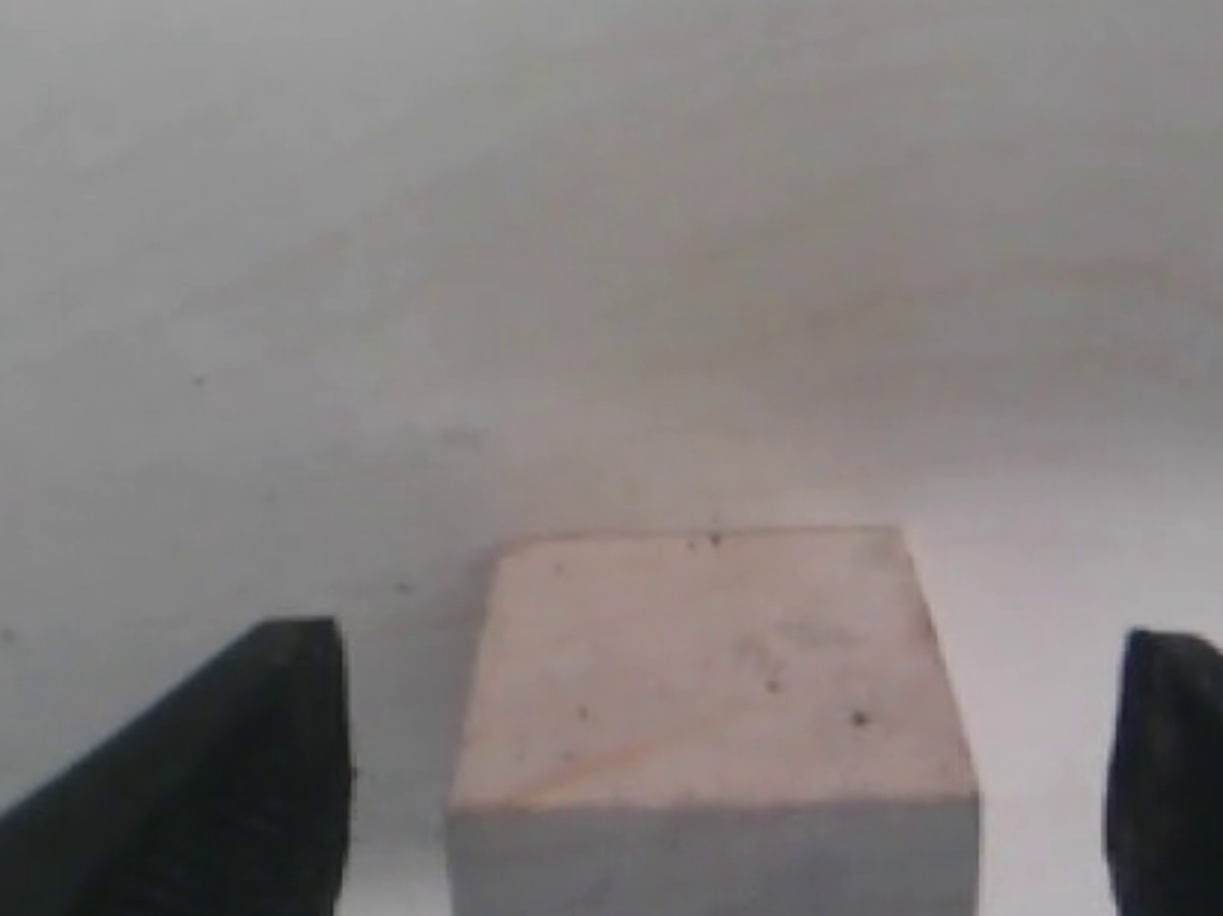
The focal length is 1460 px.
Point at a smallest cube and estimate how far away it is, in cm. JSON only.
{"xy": [715, 819], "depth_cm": 10.7}
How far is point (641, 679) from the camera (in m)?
0.121
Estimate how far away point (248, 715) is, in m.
0.097
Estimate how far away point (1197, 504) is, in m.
0.145
